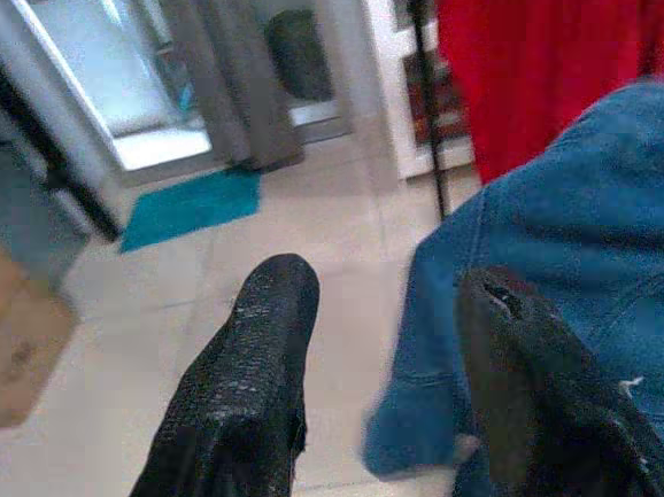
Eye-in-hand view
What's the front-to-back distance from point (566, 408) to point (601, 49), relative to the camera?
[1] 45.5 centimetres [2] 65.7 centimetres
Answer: 1
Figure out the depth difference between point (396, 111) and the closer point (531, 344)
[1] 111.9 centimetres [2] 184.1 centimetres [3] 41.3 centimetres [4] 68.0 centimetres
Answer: 1
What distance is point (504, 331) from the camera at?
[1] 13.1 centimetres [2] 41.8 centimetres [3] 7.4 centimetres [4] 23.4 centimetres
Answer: 3
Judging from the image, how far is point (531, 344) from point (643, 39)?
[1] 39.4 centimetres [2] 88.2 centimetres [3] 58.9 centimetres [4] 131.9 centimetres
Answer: 3
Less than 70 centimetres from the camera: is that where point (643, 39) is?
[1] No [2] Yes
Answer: 2
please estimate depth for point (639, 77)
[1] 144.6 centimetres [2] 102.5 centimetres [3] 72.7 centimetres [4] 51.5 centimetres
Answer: 4
